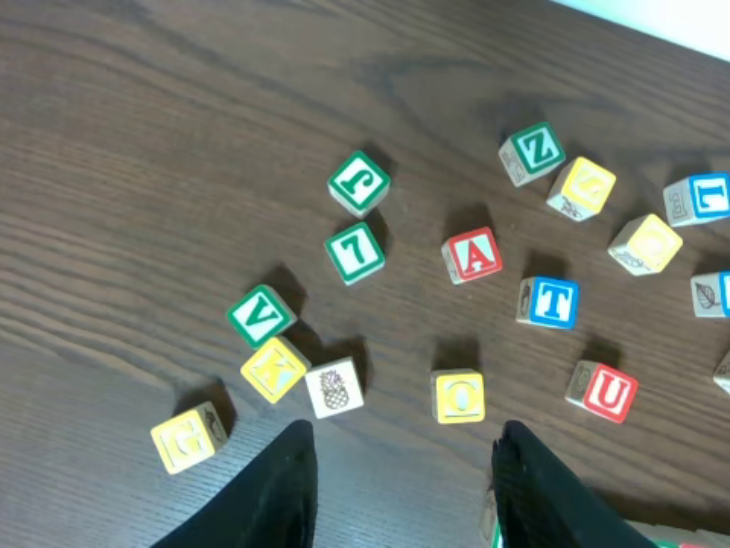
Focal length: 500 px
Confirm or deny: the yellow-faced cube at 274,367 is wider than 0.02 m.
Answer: yes
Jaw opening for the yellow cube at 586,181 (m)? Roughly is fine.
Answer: approximately 0.03 m
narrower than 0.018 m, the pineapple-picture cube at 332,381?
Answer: no
